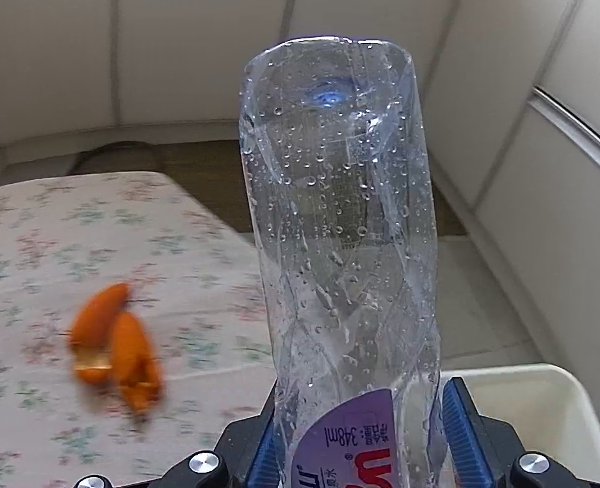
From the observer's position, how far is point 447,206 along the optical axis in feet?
3.191

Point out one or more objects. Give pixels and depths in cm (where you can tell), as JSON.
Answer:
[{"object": "bin", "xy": [571, 403], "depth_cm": 30.6}, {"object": "empty clear Ganten water bottle", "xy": [346, 271]}]

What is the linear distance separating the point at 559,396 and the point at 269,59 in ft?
1.329

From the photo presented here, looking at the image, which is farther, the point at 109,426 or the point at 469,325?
the point at 469,325

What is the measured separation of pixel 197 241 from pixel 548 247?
56.9 centimetres

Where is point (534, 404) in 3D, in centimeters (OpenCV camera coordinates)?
(23.9, 16.4, 33.2)

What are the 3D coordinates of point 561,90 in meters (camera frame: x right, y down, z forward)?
(0.432, -0.285, 0.540)

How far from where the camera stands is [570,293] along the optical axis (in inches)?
21.25

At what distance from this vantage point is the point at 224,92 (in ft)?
3.036

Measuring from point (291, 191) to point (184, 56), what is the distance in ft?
2.984

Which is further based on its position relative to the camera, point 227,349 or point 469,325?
point 469,325

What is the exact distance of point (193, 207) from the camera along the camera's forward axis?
1.429 feet

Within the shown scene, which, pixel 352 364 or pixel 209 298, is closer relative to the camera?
pixel 352 364

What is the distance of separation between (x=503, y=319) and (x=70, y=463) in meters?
0.768

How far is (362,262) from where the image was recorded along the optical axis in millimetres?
85

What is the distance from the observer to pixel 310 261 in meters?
0.087

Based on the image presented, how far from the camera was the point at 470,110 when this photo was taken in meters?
0.810

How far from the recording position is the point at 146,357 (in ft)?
0.911
